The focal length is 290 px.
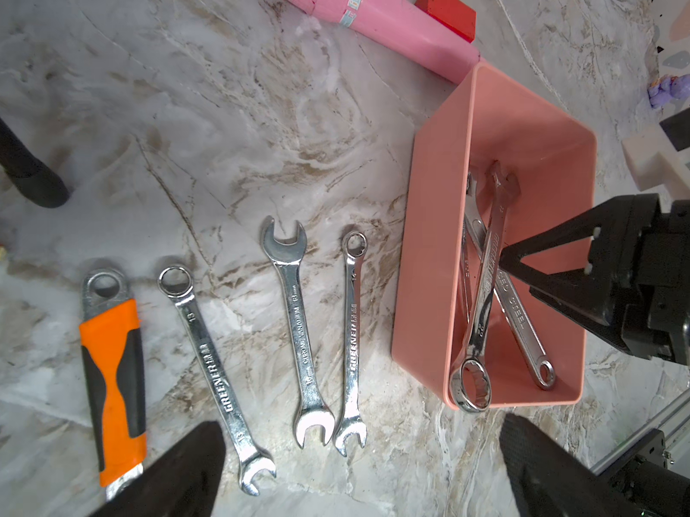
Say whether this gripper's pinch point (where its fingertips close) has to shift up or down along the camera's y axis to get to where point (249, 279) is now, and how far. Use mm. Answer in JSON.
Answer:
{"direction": "up", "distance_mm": 38}

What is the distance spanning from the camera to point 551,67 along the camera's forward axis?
14.60 inches

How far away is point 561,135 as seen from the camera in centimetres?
25.5

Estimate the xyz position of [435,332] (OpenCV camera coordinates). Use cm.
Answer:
(6.4, 4.9, 19.7)

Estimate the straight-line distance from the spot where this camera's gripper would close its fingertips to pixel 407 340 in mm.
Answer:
148

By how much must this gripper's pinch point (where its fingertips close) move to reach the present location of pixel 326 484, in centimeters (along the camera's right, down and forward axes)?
(-2.1, 12.1, 14.2)

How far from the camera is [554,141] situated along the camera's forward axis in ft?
0.862

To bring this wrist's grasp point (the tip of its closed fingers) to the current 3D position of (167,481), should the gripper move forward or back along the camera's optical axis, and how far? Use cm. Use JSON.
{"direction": "back", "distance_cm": 2.2}

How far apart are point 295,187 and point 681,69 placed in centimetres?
74.9

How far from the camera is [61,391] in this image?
181mm

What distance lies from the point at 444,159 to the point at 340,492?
268 millimetres

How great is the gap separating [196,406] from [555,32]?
56.2cm

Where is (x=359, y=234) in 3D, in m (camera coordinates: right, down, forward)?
(0.013, -0.019, 0.253)

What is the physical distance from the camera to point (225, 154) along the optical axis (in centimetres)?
22.0

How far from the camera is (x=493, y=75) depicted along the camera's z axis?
0.690ft

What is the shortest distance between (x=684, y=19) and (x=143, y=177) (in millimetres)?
868

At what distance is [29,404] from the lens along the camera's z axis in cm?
17.5

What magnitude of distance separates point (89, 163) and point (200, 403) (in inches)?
6.29

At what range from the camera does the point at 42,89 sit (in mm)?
185

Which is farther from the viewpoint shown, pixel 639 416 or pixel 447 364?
pixel 639 416

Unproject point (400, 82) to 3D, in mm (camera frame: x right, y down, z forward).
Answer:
(54, -157, 280)

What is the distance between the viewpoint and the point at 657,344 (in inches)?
5.47

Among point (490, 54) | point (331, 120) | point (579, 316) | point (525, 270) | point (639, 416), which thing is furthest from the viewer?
point (639, 416)

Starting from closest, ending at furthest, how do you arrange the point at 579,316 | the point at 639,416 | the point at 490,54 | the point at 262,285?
the point at 579,316 < the point at 262,285 < the point at 490,54 < the point at 639,416

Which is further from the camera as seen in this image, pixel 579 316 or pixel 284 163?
pixel 284 163

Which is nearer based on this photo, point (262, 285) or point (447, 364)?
point (447, 364)

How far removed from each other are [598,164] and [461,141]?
357mm
